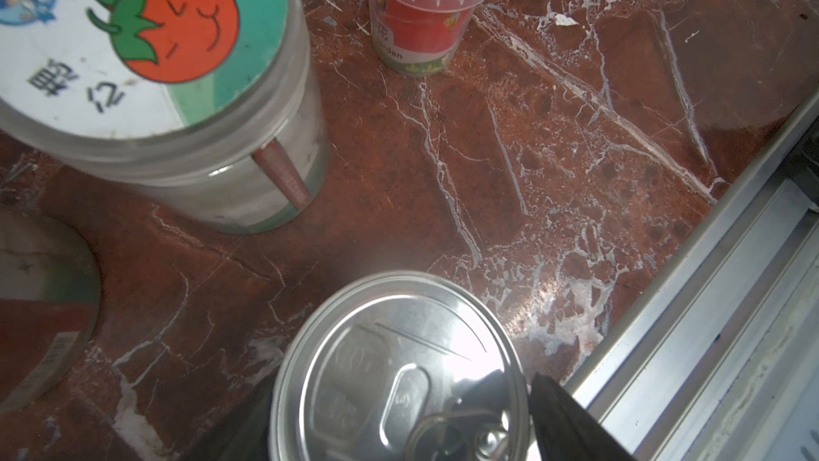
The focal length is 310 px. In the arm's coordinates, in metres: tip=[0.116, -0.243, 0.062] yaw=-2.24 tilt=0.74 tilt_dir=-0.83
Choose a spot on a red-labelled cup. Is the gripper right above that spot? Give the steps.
Red-labelled cup: at (419, 18)
Where the gripper would land: (389, 362)
Offset right in the image ≈ 0.010 m
Offset up in the image ≈ 0.143 m
Image right, in the arm's axes = (cos(yaw), sin(yaw)) = (cos(-2.24), sin(-2.24)) = (-0.620, -0.784)
Image up, in the arm's axes = (-sin(yaw), cos(yaw)) = (0.784, -0.620)
Move = offset right × image right + offset up × image up = 0.010 × (-0.620, -0.784) + 0.143 × (0.784, -0.620) = (0.106, -0.096) m
Goal = tip + move = (0.116, -0.243) + (0.106, -0.096) = (0.222, -0.339) m
Length of the move = √(0.106² + (-0.096)²) = 0.143 m
Lined up (within 0.02 m)? 0.143 ≥ 0.02, so no
